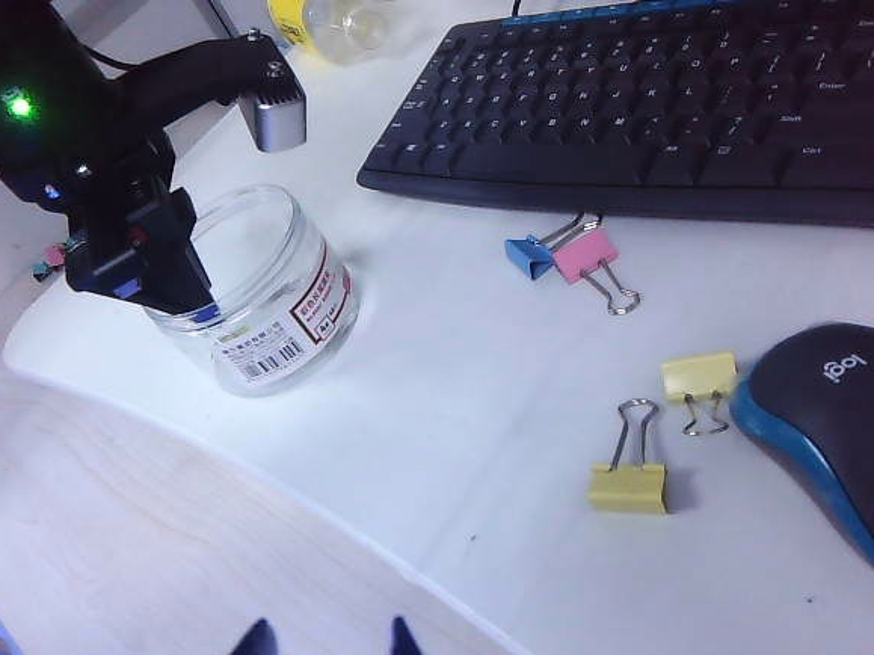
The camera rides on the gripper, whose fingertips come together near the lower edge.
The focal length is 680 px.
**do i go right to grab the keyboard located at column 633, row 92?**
Yes.

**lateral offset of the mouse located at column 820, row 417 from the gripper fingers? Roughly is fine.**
Right: 130 mm.

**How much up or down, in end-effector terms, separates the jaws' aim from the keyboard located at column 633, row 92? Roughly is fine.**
Up: 14 mm.

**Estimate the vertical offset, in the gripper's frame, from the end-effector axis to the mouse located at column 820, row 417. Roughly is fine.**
Down: 38 mm.

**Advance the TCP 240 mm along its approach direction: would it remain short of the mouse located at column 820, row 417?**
No.

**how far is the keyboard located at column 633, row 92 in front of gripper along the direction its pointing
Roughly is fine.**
312 mm.

